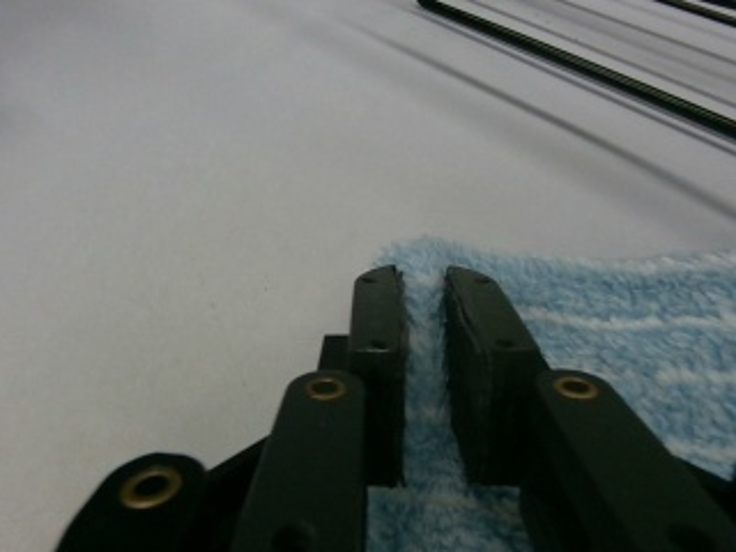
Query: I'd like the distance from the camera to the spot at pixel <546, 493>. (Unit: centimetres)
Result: 6.5
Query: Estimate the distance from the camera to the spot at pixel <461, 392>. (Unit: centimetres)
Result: 8.5
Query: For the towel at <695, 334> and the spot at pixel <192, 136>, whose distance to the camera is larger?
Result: spot at pixel <192, 136>
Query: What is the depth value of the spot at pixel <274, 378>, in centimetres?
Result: 13.1
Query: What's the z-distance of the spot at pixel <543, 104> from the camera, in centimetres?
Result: 16.7
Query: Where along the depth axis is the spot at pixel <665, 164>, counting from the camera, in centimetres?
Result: 14.6
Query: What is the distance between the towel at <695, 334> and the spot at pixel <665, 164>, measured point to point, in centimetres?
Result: 7.1
